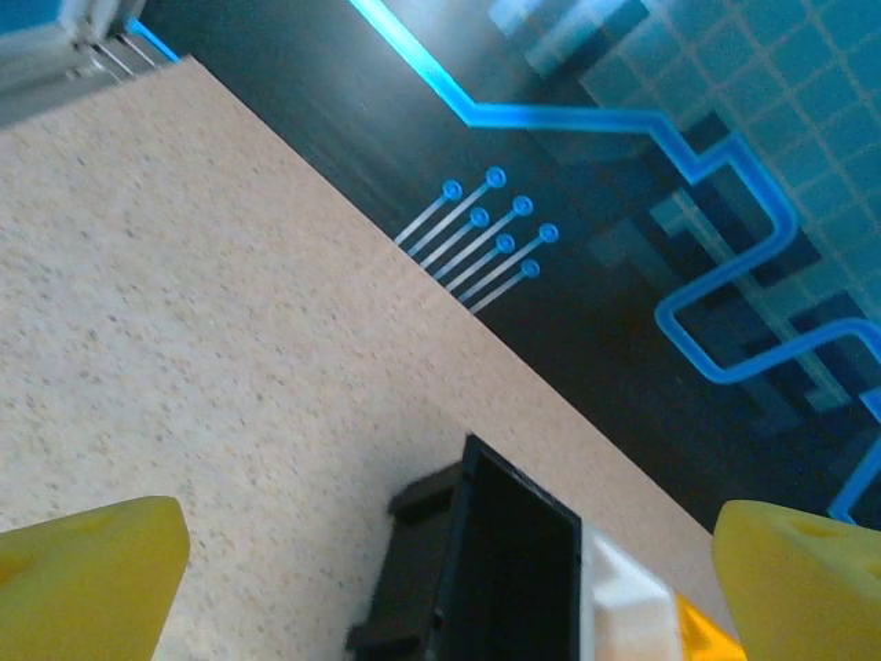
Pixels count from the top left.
Q: The gripper must shift which way to line up with the black bin at (x=475, y=579), left or right?
1. left
2. right
A: 2
Q: How deep is the black bin at (x=475, y=579) relative to the fingertips, in the gripper's pointing direction?
1. 21 centimeters
2. 38 centimeters
A: 1
Q: Find how much the black bin at (x=475, y=579) is above or below the end effector axis, per the wrist camera.
1. 28 centimeters up
2. 28 centimeters down
A: 2
